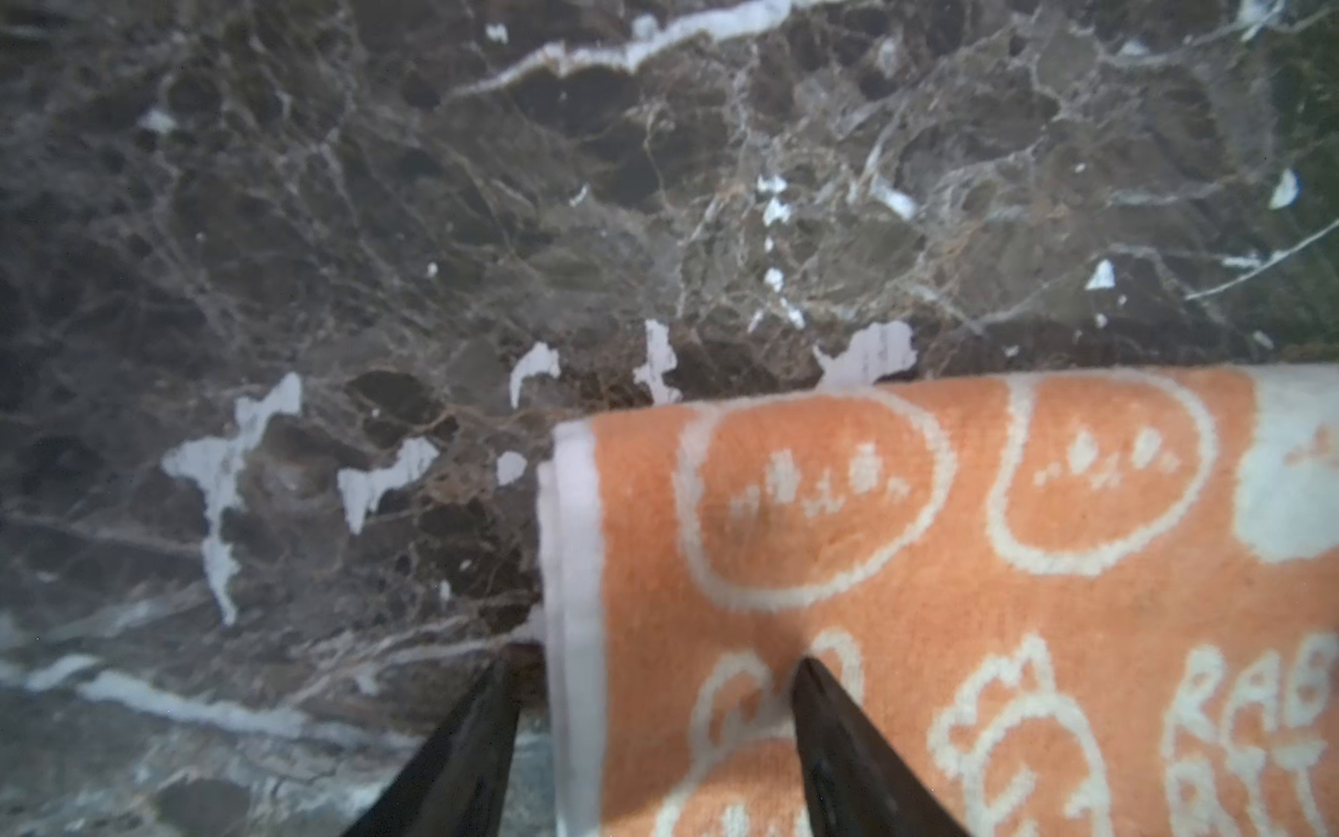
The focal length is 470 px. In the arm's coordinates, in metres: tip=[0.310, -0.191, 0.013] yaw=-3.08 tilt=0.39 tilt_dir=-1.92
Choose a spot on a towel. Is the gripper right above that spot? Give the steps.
Towel: at (1048, 556)
Where the gripper would land: (648, 689)
Offset right in the image ≈ 0.079 m
Offset up in the image ≈ 0.025 m
Image right, in the arm's axes = (cos(yaw), sin(yaw)) = (cos(-3.08), sin(-3.08)) = (-0.998, -0.062)
Image up, in the arm's axes = (-sin(yaw), cos(yaw)) = (0.062, -0.998)
Move = offset right × image right + offset up × image up = 0.079 × (-0.998, -0.062) + 0.025 × (0.062, -0.998) = (-0.077, -0.030) m
Target = tip + move = (0.310, -0.191) + (-0.077, -0.030) = (0.233, -0.221) m
Distance to move = √((-0.077)² + (-0.030)²) = 0.083 m
Lined up (within 0.02 m)? 0.083 ≥ 0.02, so no
